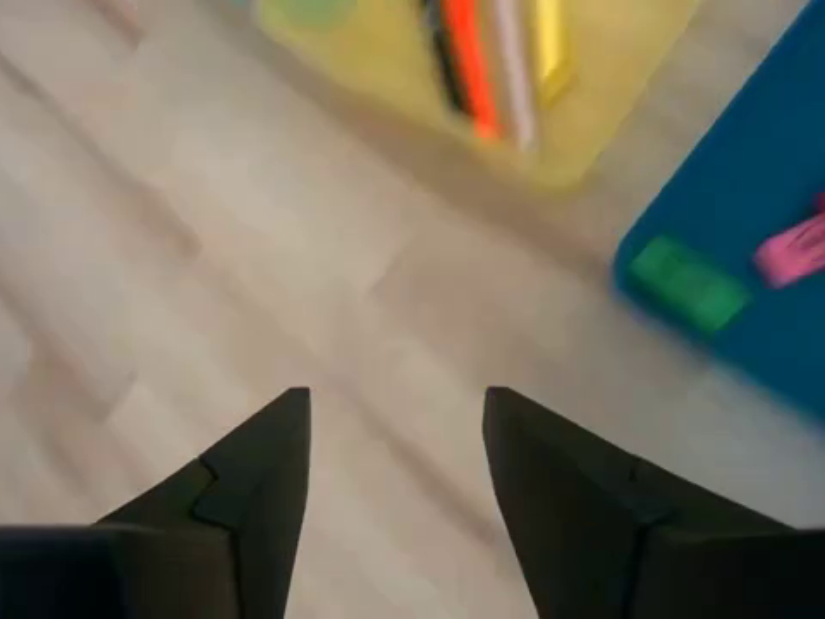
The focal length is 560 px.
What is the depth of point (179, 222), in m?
0.36
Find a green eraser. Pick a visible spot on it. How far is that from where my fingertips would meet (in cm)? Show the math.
Where the fingertips would meet: pixel (410, 406), depth ≈ 10.9 cm
Green eraser: pixel (688, 281), depth ≈ 26.0 cm
Forward = object depth − fingertip depth = 26.0 − 10.9 = 15.1 cm
Right of the fingertips ≈ 14.5 cm
Down from the fingertips ≈ -3.3 cm
Distance = √(forward² + right² + down²) = √(15.1² + 14.5² + (-3.3)²) = 21.2 cm
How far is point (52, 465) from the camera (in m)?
0.38
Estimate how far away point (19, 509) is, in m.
0.39
